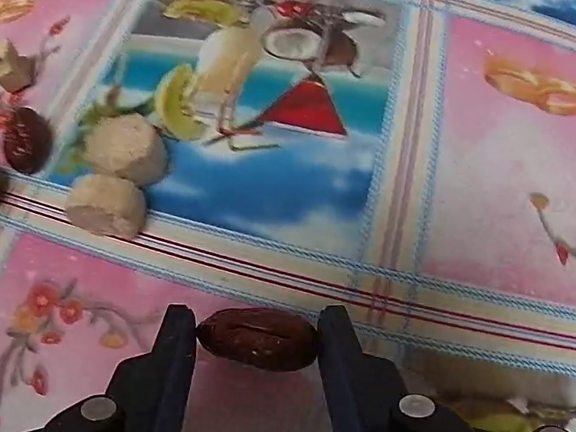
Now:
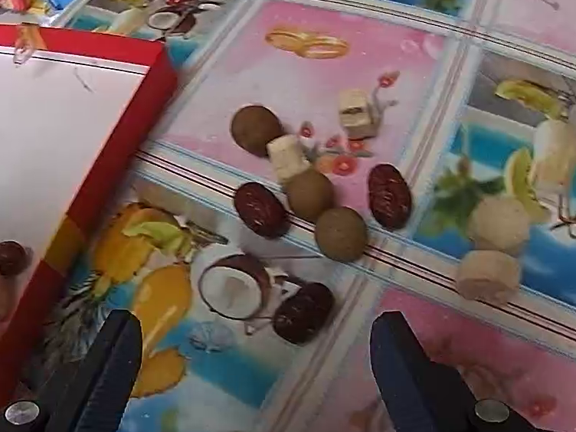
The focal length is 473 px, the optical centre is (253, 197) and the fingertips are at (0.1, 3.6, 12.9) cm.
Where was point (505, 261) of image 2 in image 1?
[102, 183]
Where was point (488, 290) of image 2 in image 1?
[99, 220]
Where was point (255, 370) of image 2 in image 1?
out of view
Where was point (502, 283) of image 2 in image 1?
[103, 208]
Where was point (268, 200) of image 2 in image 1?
out of view
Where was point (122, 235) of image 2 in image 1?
out of view
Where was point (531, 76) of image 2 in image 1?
out of view
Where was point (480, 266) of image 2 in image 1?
[77, 192]
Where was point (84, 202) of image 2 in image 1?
out of view
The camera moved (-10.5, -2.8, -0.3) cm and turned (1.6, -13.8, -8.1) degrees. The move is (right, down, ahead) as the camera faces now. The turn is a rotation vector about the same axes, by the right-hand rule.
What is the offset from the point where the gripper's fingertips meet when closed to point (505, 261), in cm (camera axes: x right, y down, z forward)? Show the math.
Same point in image 1: (102, 183)
Lens distortion: too large to triangulate
Depth ≈ 15.9 cm
Right of the camera ≈ 9.5 cm
Down from the camera ≈ 2.4 cm
From the fingertips = (right, down, depth) - fingertips = (9.5, 2.4, 15.9) - (0.1, 3.6, 12.9) = (9.4, -1.2, 3.0) cm
Between the fingers? no
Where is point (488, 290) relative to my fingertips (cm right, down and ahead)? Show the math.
Same point in image 1: (99, 220)
Lens distortion: too large to triangulate
Depth ≈ 16.2 cm
Right of the camera ≈ 9.0 cm
Down from the camera ≈ 3.5 cm
From the fingertips = (right, down, depth) - fingertips = (9.0, 3.5, 16.2) - (0.1, 3.6, 12.9) = (8.9, -0.1, 3.3) cm
Between the fingers? no
